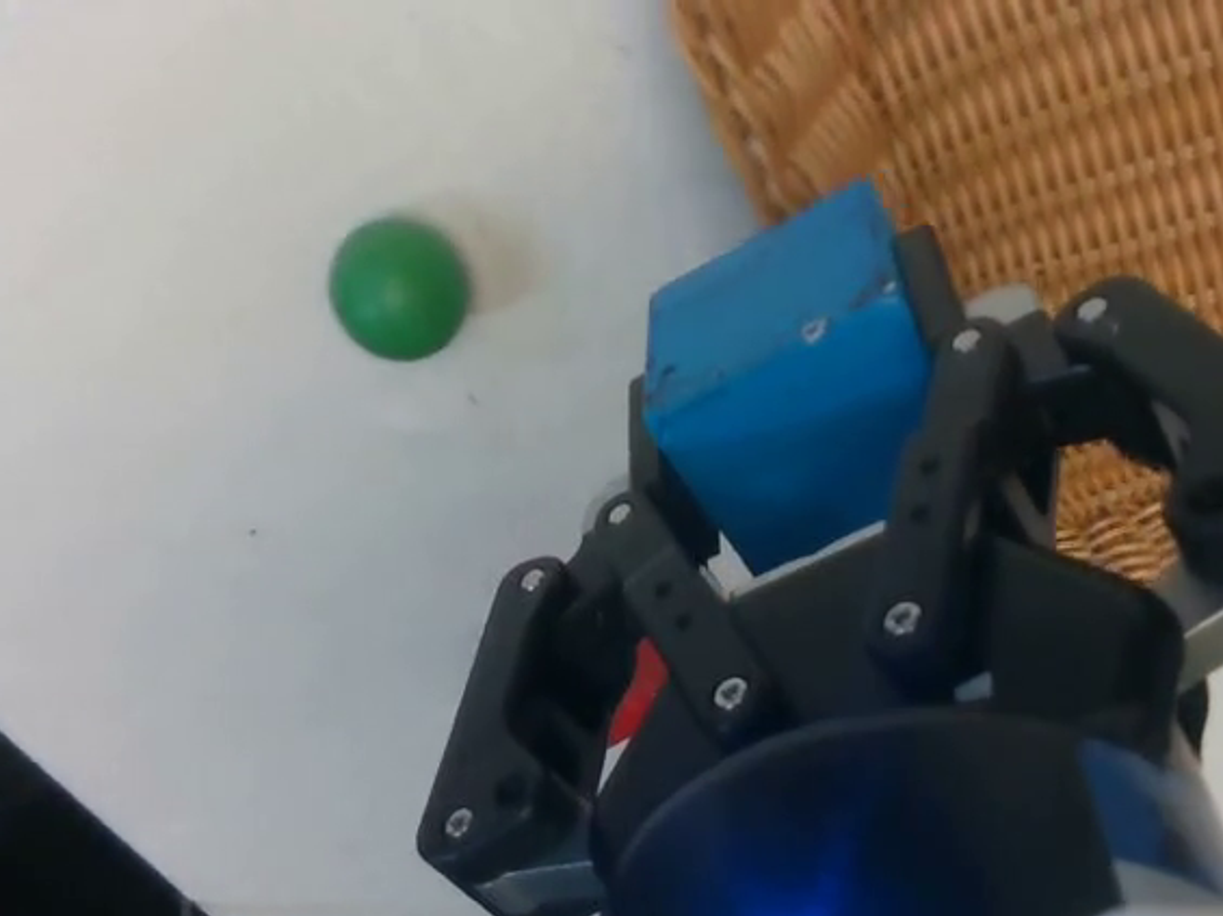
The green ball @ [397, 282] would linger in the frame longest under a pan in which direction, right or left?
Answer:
Left
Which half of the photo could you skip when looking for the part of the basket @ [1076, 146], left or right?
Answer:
Left
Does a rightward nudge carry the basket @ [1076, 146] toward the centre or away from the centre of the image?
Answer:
Away from the centre
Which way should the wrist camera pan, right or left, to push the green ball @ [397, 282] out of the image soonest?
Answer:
Right
